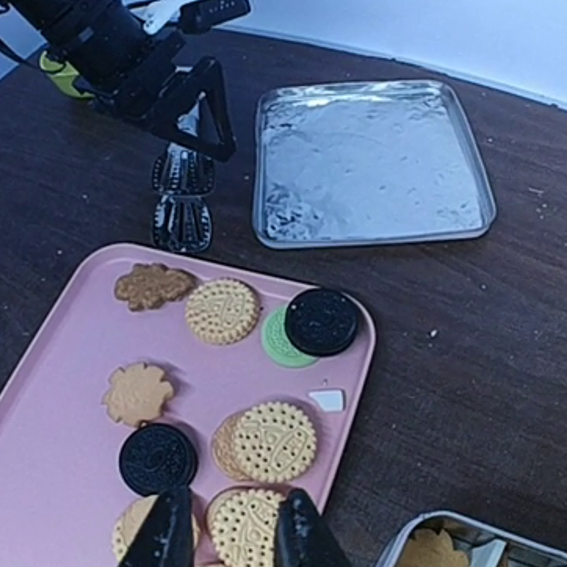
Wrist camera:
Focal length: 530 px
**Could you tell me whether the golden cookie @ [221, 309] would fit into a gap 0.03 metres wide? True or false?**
False

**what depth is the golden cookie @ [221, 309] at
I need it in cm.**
Approx. 34.7 centimetres

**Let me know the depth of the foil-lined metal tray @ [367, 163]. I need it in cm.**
Approx. 42.7 centimetres

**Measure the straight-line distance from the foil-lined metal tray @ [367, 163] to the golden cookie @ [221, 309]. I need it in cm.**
Approx. 17.9 centimetres

